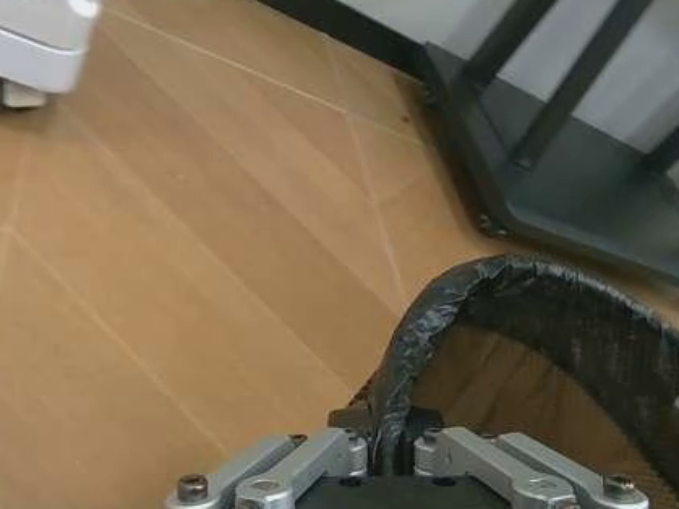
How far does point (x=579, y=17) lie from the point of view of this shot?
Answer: Approx. 118.4 cm.
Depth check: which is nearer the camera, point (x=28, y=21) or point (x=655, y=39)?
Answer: Point (x=28, y=21).
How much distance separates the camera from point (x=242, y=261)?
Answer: Approx. 62.8 cm.
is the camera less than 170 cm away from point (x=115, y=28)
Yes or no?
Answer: Yes.
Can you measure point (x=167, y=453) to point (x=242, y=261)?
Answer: Approx. 22.3 cm.
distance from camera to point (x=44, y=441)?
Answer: Approx. 41.0 cm.
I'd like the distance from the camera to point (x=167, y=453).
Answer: Approx. 45.1 cm.
